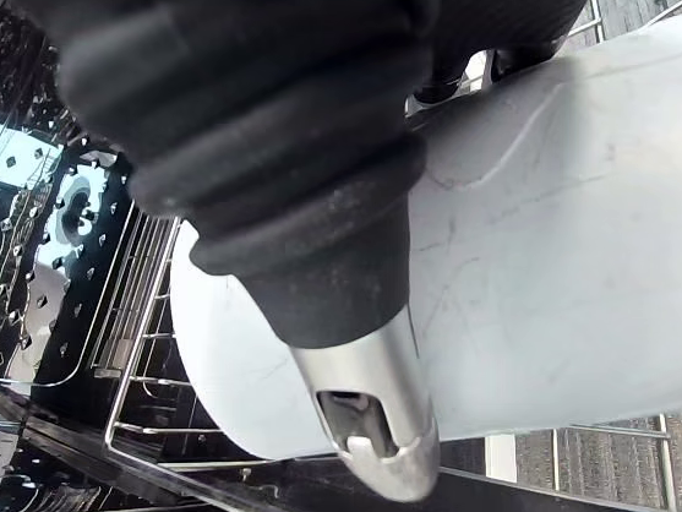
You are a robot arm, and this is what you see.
Find the distance between the spot at pixel column 501, row 425 and the camera. Reply in plain English.
Answer:
Maybe 8.8 cm.
From the camera, how far is the spot at pixel column 460, row 384? Reply in plain English.
Answer:
8.5 cm or so.
What is the distance between the camera and the spot at pixel column 594, row 211? Reply in plain English.
Answer:
That's 7.5 cm.
Measured from the camera, is the spot at pixel column 443, row 243 farther than the spot at pixel column 261, row 28?
Answer:
Yes
